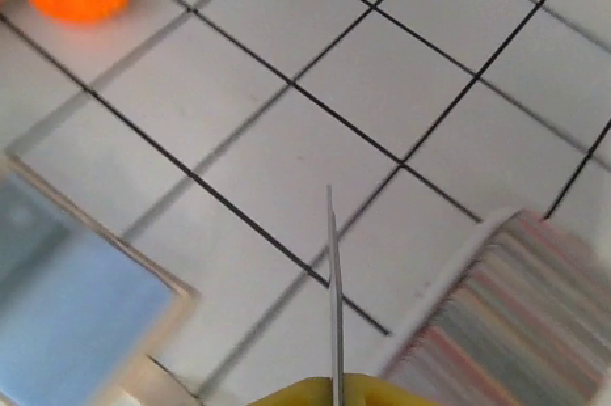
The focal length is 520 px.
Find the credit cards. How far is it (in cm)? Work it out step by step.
Pixel: (534, 334)
Edge pixels: (444, 288), (603, 380)
Apparent span = √((603 - 444)² + (380 - 288)²) = 184 px
Actual span ≈ 8.8 cm
Depth = focal length · actual span / apparent span = 520 · 8.8 / 184 = 24.9 cm
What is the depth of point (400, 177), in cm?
35.2
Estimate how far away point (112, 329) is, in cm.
29.0
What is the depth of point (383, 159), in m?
0.36
